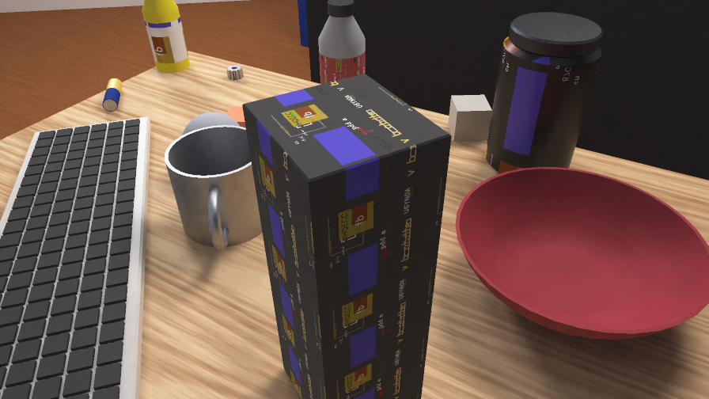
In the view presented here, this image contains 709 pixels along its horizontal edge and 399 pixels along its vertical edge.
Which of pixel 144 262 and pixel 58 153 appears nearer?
pixel 144 262

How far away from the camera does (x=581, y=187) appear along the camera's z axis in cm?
47.9

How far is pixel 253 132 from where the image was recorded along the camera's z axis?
24.6 cm

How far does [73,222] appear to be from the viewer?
1.590 feet

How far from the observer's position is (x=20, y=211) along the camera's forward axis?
49.6cm

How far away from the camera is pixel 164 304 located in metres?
0.425

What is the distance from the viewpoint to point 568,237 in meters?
0.474

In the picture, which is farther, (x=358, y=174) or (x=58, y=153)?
(x=58, y=153)

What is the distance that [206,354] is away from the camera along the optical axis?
0.386 meters

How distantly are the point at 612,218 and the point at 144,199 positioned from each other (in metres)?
0.438

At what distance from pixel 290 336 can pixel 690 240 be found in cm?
32.0

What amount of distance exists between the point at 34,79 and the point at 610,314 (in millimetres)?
2473

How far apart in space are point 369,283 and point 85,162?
0.436 meters

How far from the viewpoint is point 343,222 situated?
0.718 ft

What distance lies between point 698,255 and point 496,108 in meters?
0.224

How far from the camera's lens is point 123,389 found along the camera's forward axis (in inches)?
13.71

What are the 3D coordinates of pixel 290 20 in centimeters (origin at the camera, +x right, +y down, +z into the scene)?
(-33.8, -95.0, 278.3)

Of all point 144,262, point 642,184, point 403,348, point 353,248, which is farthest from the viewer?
point 642,184

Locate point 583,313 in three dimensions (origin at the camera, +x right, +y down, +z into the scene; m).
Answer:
(0.178, 0.088, 0.408)

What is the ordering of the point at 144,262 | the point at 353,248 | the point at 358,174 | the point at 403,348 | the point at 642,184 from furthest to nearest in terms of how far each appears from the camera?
the point at 642,184 → the point at 144,262 → the point at 403,348 → the point at 353,248 → the point at 358,174

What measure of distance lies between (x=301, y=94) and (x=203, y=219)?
0.241m

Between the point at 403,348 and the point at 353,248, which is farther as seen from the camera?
the point at 403,348

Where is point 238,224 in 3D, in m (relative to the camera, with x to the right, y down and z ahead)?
(-0.103, 0.022, 0.468)
